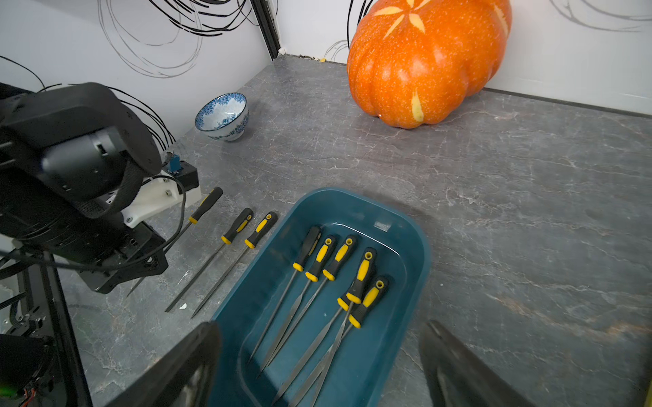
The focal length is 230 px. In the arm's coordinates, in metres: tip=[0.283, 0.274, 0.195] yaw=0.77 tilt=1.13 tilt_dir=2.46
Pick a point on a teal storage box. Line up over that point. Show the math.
Teal storage box: at (413, 253)
Going straight down, the gripper lands at: (364, 365)
Gap right in the image ~ 0.068 m
Gap up in the image ~ 0.096 m
Image right, in the arm's axes = (cos(yaw), sin(yaw)) = (cos(0.77), sin(0.77)) = (0.718, 0.696)
Image up, in the arm's axes = (-sin(yaw), cos(yaw)) = (-0.696, 0.718)
Move = gap right * image right + gap up * image up = 0.068 * (0.718, 0.696) + 0.096 * (-0.696, 0.718) = (-0.018, 0.116) m
Target = tip + move = (0.283, 0.274) + (-0.018, 0.116) = (0.265, 0.390) m
Length of the move = sqrt((-0.018)**2 + 0.116**2) = 0.117 m
Lined up to begin with (within 0.02 m)? 0.117 >= 0.02, so no
